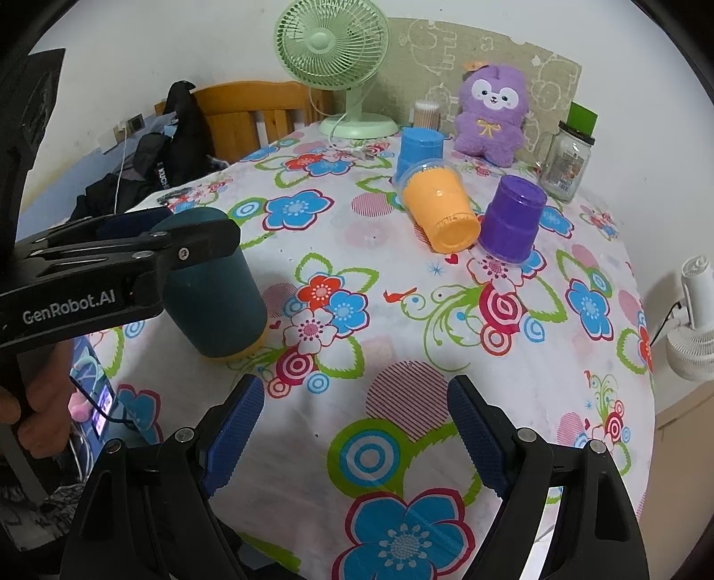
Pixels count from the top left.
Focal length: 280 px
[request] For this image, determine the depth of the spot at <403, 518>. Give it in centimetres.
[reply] Looks like 13.0 centimetres.
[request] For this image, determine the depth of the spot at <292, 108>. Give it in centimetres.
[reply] Looks like 59.8 centimetres.
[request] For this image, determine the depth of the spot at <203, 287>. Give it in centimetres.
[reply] Looks like 13.9 centimetres.
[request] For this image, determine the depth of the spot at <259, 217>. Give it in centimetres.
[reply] Looks like 30.9 centimetres.
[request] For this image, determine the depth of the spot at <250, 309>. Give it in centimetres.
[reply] Looks like 17.5 centimetres.
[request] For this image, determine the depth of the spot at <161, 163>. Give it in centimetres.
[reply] Looks like 67.0 centimetres.
